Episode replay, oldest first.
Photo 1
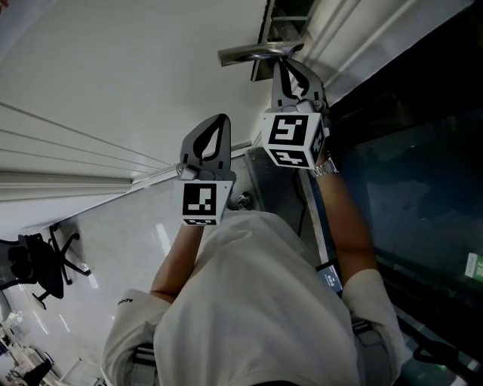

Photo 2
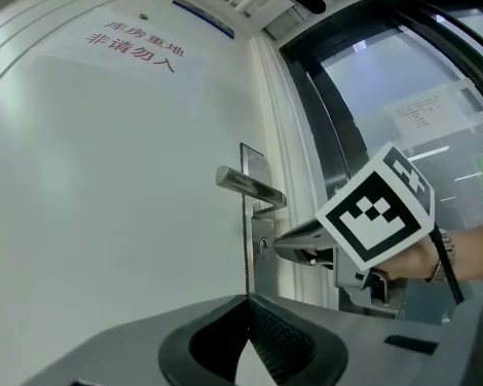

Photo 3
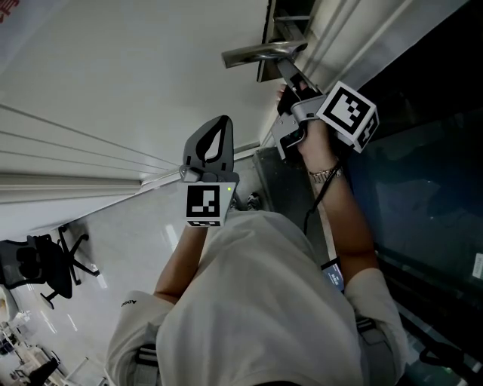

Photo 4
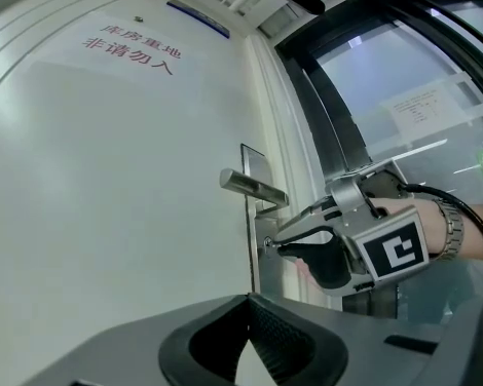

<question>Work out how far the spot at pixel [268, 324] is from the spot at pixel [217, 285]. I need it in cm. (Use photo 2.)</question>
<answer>My estimate is 12.9 cm.</answer>
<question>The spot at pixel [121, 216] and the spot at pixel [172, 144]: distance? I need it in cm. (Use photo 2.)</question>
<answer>Straight line: 11.7 cm.</answer>
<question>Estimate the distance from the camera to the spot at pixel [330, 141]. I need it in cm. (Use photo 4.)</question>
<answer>It's about 62.5 cm away.</answer>
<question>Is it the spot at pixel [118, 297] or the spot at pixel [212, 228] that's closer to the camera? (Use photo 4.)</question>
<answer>It's the spot at pixel [118, 297].</answer>
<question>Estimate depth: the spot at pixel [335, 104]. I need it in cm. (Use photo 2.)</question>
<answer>Roughly 69.5 cm.</answer>
